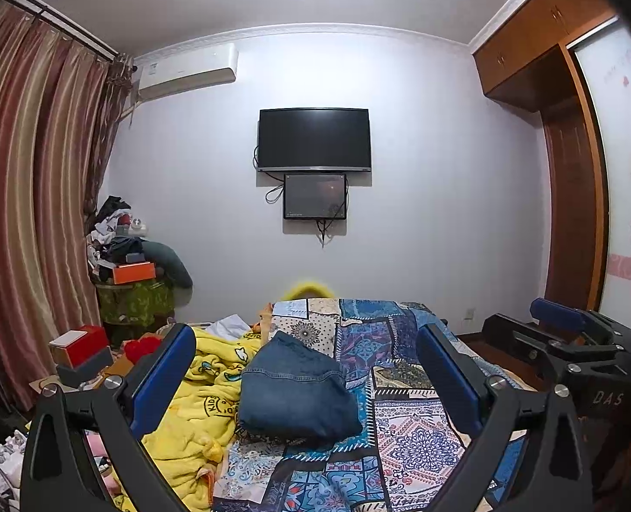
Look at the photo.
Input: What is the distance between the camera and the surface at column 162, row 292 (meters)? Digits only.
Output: 1.50
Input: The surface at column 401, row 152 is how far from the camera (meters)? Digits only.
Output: 1.62
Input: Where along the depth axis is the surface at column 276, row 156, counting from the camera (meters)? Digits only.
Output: 1.56
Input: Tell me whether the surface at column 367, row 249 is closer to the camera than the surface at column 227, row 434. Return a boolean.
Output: false
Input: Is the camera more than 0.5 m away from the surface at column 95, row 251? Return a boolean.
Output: true
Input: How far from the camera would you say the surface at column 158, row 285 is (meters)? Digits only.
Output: 1.46
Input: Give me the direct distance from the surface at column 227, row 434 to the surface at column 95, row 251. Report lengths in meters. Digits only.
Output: 1.57
